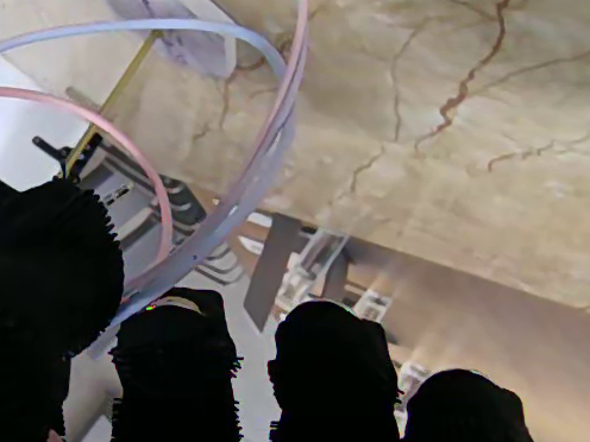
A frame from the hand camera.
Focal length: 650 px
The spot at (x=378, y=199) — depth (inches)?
19.4 in
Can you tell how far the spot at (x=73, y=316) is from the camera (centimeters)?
7.7 cm
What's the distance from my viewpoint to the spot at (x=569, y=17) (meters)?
0.230 m
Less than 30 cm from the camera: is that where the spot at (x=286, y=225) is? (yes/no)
No
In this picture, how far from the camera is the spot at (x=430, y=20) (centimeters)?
26.9 cm
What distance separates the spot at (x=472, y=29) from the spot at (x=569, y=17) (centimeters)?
3.8 cm
